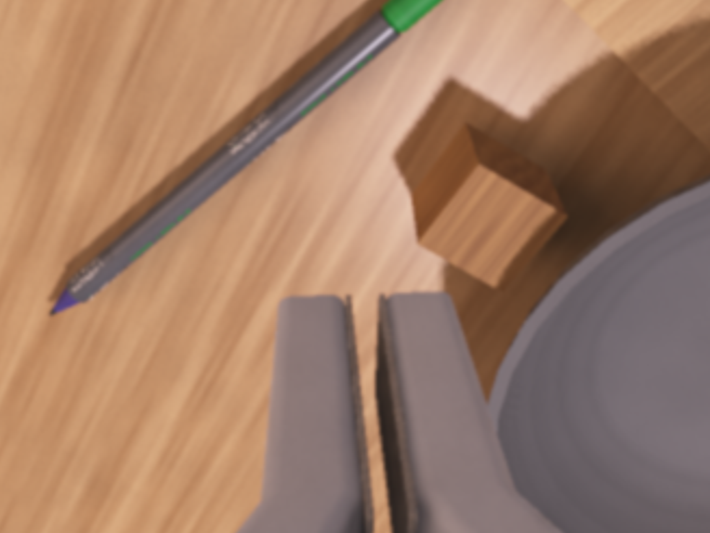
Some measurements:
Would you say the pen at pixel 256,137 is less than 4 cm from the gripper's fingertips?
no

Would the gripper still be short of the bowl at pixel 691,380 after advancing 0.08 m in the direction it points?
no

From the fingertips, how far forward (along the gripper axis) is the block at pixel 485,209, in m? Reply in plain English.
For the fingertips to be even with the block at pixel 485,209, the arm must advance 0.060 m.

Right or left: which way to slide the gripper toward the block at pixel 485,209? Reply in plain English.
The side of the gripper that the block at pixel 485,209 is on is the right.

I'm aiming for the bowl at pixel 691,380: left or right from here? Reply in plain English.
To bring the tool in line with the bowl at pixel 691,380, nudge it right.

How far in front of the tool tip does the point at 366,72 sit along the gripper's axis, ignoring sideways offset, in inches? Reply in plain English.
The gripper's remaining advance to be level with the point at 366,72 is 3.5 in.

